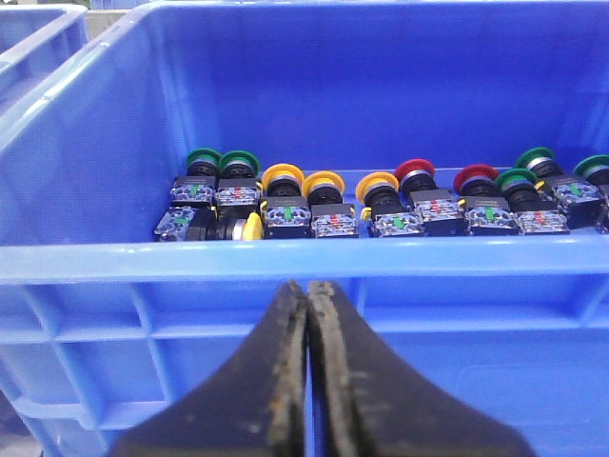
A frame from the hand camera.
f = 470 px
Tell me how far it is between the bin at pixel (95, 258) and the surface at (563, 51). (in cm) 41.4
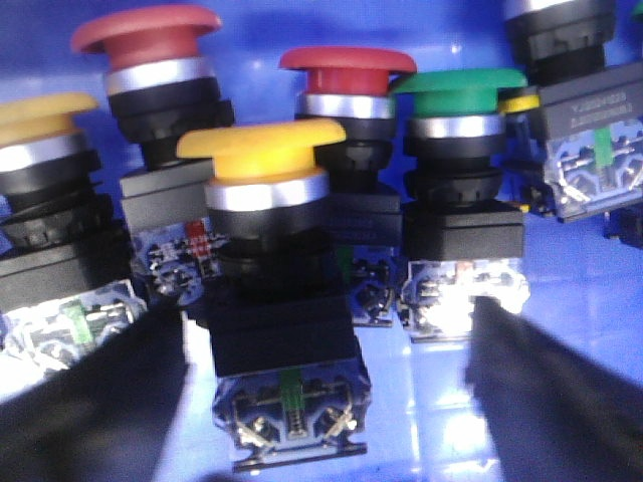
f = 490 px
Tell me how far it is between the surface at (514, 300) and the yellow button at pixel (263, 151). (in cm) 8.6
